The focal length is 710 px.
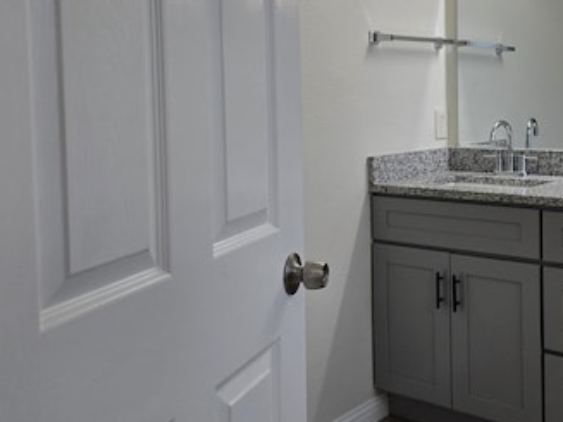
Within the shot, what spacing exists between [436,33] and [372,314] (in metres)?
1.17

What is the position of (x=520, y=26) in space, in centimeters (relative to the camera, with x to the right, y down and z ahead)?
(97, -75, 272)

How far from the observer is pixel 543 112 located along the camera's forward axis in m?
2.68

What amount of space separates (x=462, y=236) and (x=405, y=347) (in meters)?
0.50

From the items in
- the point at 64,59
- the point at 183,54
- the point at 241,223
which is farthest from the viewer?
the point at 241,223

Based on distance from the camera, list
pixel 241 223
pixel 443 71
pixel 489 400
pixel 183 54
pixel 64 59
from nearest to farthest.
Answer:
pixel 64 59 < pixel 183 54 < pixel 241 223 < pixel 489 400 < pixel 443 71

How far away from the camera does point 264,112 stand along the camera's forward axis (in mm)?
1070

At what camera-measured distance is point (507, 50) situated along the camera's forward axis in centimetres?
276

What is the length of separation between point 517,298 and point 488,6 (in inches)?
48.7

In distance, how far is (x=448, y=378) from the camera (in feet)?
8.15

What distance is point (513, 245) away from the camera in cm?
223

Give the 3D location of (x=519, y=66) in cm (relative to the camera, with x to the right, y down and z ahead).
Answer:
(96, -59, 274)

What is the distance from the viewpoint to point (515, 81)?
9.00 ft

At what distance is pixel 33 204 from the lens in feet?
2.17

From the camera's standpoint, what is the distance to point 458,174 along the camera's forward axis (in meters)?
2.82

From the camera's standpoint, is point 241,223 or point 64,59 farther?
point 241,223

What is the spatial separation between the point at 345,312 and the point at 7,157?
2.04 meters

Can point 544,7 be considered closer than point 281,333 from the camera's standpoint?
No

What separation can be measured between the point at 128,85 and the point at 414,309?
6.41 feet

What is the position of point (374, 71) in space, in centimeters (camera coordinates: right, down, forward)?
(34, -51, 255)

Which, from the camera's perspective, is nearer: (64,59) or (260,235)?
(64,59)

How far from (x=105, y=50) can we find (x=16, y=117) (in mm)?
144

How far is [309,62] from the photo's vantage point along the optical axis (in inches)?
90.3
